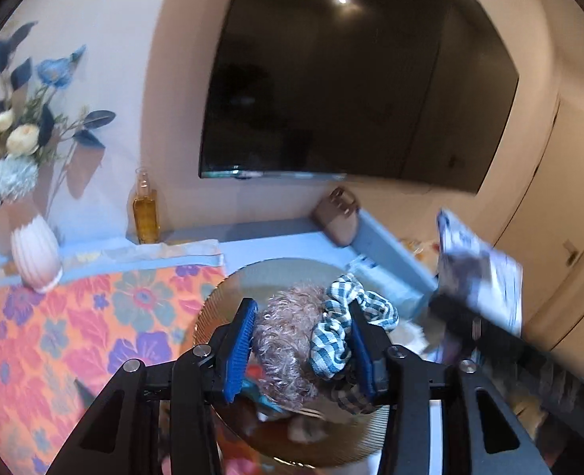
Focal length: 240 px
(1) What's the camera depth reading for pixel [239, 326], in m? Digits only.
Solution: 0.100
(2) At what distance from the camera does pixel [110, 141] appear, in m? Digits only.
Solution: 0.279
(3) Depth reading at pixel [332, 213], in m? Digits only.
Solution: 0.528
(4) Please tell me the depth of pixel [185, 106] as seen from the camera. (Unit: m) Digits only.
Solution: 0.308
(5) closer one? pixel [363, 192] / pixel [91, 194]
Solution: pixel [91, 194]
